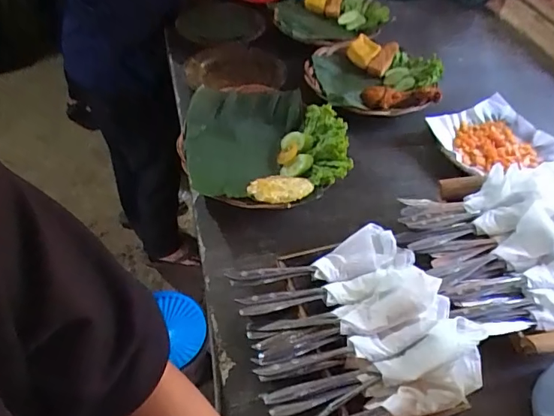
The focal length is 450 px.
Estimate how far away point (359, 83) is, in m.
0.818
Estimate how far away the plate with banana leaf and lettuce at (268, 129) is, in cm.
69.4
